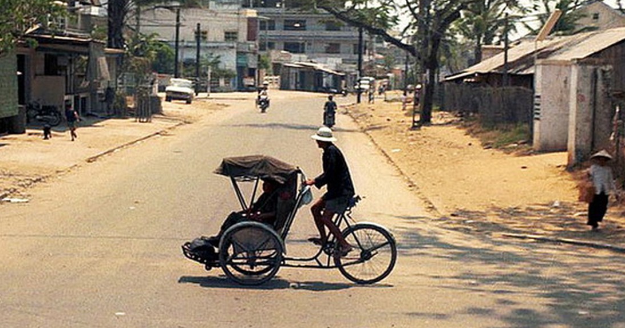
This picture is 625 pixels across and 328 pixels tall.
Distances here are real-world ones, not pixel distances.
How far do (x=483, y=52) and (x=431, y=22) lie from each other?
16.6 m

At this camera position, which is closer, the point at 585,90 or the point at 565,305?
the point at 565,305

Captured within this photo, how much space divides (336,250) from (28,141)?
75.4ft

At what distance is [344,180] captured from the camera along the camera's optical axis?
1165 cm

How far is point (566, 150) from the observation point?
28.3 metres

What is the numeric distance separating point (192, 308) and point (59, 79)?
34.8m

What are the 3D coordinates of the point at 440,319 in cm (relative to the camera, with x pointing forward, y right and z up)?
(973, 116, -142)

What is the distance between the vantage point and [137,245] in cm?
1392

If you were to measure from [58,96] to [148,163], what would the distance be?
16940 mm

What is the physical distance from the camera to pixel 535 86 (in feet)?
96.0

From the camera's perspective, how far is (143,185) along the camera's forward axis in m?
22.0

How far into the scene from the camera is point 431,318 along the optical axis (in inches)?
385

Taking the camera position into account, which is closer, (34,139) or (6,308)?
(6,308)

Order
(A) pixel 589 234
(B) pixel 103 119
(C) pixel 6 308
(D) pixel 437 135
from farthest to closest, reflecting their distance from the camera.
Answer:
(B) pixel 103 119, (D) pixel 437 135, (A) pixel 589 234, (C) pixel 6 308

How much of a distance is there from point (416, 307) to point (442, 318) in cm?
57

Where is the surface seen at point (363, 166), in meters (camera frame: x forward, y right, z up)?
(29.79, 1.41, -0.06)

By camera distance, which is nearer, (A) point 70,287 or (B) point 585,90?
(A) point 70,287

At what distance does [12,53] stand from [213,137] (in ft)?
46.4

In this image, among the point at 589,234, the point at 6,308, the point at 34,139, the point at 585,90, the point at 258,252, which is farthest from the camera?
the point at 34,139

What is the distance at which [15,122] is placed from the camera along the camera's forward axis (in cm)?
3553

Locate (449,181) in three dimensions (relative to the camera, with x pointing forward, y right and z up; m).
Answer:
(25.30, 3.22, -0.42)

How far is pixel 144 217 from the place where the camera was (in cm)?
1692

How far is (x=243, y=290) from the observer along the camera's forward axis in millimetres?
11002
